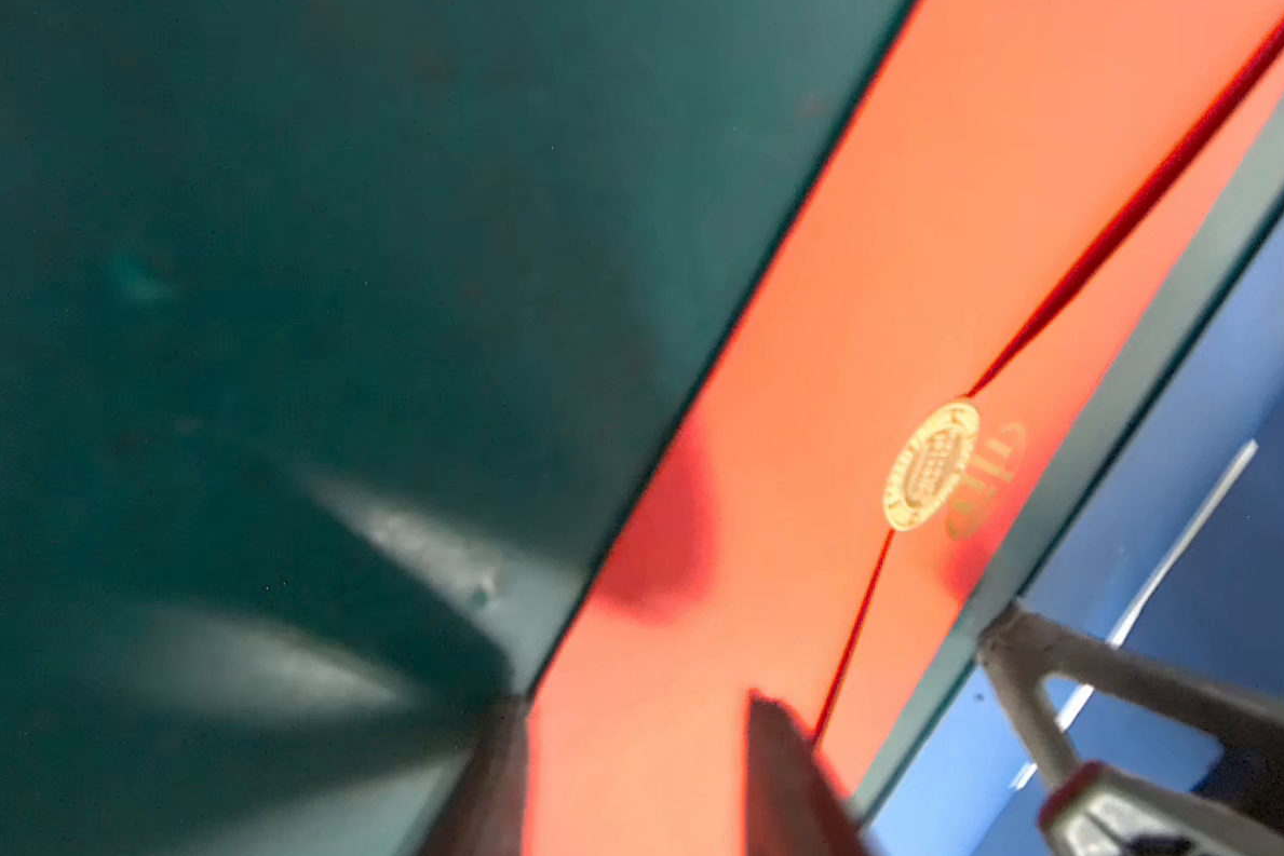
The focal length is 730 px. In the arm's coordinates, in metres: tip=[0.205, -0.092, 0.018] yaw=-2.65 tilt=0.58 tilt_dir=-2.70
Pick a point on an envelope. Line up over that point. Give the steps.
Envelope: at (1098, 51)
Going straight down, the gripper lands at: (605, 675)
Gap right in the picture ≈ 0.088 m
Gap up in the picture ≈ 0.072 m
Picture right, in the arm's axes = (cos(yaw), sin(yaw)) = (cos(-2.65), sin(-2.65)) = (-0.882, -0.472)
Picture up, in the arm's axes = (-sin(yaw), cos(yaw)) = (0.472, -0.882)
Move = gap right × picture right + gap up × picture up = 0.088 × (-0.882, -0.472) + 0.072 × (0.472, -0.882) = (-0.044, -0.105) m
Goal = tip + move = (0.205, -0.092) + (-0.044, -0.105) = (0.161, -0.197) m
Length of the move = √((-0.044)² + (-0.105)²) = 0.114 m
Lined up already (within 0.02 m)? 0.114 ≥ 0.02, so no
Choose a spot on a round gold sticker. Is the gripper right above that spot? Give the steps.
Round gold sticker: at (932, 461)
Going straight down, the gripper lands at: (605, 675)
Gap right in the picture ≈ 0.067 m
Gap up in the picture ≈ 0.007 m
Picture right, in the arm's axes = (cos(yaw), sin(yaw)) = (cos(-2.65), sin(-2.65)) = (-0.882, -0.472)
Picture up, in the arm's axes = (-sin(yaw), cos(yaw)) = (0.472, -0.882)
Move = gap right × picture right + gap up × picture up = 0.067 × (-0.882, -0.472) + 0.007 × (0.472, -0.882) = (-0.056, -0.038) m
Goal = tip + move = (0.205, -0.092) + (-0.056, -0.038) = (0.149, -0.130) m
Length of the move = √((-0.056)² + (-0.038)²) = 0.068 m
Lined up (within 0.02 m)? 0.068 ≥ 0.02, so no
